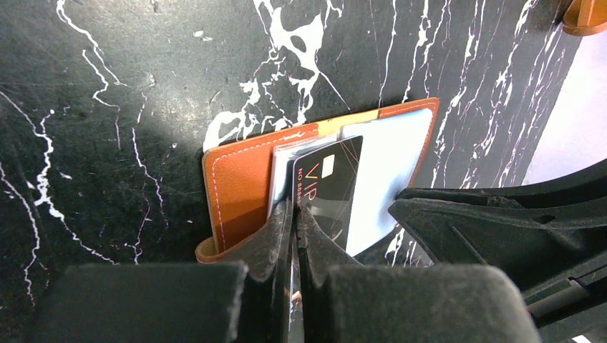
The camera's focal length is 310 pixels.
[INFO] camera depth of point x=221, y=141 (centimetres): 12.2
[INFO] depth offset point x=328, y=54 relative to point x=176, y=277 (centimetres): 10.7
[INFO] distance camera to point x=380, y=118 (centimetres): 17.9
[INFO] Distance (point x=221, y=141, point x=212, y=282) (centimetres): 9.5
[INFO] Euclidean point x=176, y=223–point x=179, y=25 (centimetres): 7.2
